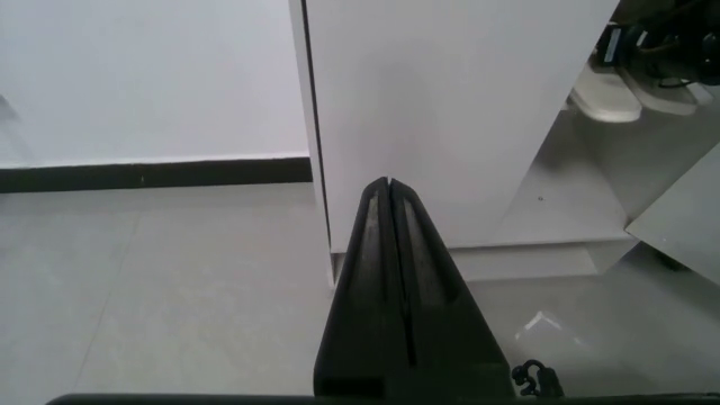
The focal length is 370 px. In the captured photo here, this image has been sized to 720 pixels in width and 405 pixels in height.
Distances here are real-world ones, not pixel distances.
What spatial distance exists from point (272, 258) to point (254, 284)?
54 mm

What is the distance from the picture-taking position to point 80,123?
61.3cm

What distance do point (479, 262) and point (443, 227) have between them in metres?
0.199

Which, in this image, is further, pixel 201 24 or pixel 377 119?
pixel 201 24

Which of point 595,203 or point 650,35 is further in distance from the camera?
point 595,203

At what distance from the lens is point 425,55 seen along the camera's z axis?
29.3cm

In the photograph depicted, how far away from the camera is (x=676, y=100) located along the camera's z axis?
14.31 inches

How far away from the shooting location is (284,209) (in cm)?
70.8

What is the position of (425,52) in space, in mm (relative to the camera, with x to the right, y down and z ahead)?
(55, -123, 291)

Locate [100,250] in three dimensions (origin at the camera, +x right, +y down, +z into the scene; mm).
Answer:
(-460, 78, 659)

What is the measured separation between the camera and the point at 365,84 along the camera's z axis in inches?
12.20

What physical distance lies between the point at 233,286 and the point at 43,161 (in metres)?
0.422

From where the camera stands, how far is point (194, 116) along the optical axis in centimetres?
61.6

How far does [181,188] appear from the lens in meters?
0.731

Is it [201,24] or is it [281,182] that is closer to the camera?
[201,24]

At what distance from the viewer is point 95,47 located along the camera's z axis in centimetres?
52.2

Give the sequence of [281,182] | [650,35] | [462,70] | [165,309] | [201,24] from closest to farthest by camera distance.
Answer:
[462,70] → [650,35] → [201,24] → [165,309] → [281,182]

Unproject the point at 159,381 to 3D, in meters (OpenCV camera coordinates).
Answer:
(-0.293, 0.260, 0.544)

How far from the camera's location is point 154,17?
496mm

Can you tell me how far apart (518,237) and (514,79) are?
28.4 cm

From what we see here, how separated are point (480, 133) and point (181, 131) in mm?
509

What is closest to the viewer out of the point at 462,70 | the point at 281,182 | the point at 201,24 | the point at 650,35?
the point at 462,70

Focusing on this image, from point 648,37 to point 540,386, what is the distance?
46.5cm
